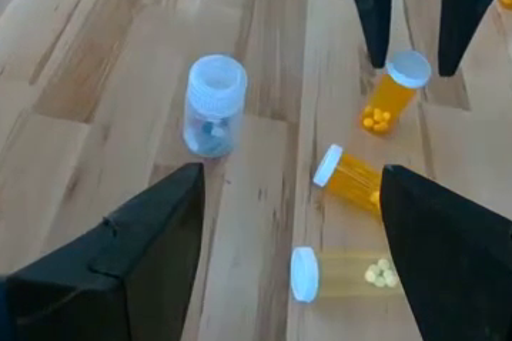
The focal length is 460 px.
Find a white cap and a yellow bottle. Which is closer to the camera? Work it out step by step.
White cap: pixel (305, 267), depth ≈ 23.3 cm
Yellow bottle: pixel (407, 73), depth ≈ 27.8 cm
Comparison: 23.3 < 27.8
Answer: white cap
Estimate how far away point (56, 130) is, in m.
0.281
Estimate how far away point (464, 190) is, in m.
0.305
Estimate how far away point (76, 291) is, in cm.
4.6
